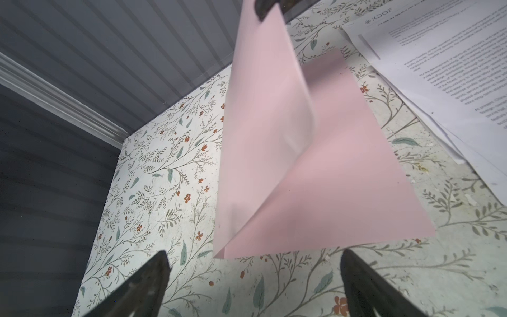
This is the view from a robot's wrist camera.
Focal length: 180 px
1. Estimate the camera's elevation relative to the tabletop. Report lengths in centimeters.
About 23.2 cm
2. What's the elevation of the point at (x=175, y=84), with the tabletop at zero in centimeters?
About 2.4 cm
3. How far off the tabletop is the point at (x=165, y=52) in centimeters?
About 10.1 cm
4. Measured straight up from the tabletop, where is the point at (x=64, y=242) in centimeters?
About 3.5 cm
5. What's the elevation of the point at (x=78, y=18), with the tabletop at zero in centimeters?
About 24.8 cm
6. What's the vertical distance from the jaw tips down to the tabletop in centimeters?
About 13.8 cm
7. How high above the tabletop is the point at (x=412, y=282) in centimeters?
About 0.0 cm
